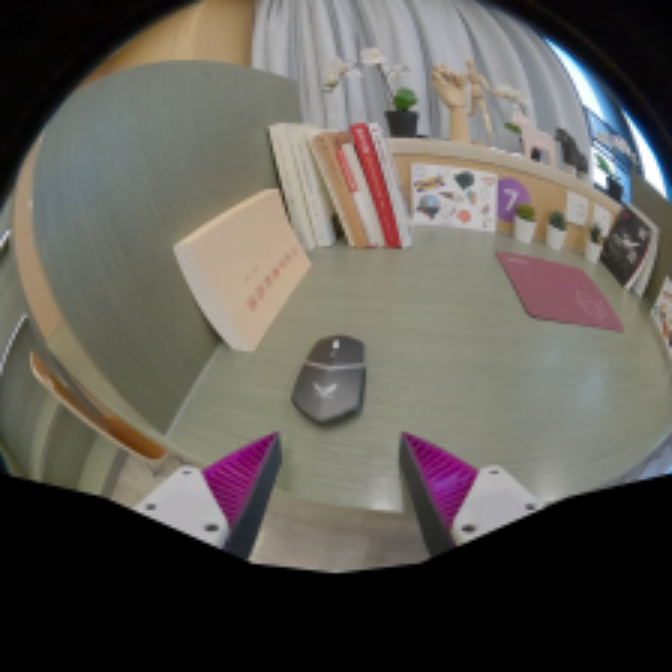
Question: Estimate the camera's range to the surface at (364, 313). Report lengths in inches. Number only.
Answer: 13.3

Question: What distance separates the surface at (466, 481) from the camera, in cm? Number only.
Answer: 9.0

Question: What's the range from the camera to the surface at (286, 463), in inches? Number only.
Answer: 7.9

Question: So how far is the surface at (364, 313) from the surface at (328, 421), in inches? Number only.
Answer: 6.5

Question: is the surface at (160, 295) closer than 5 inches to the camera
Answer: No

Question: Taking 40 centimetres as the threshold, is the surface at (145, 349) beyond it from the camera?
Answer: No

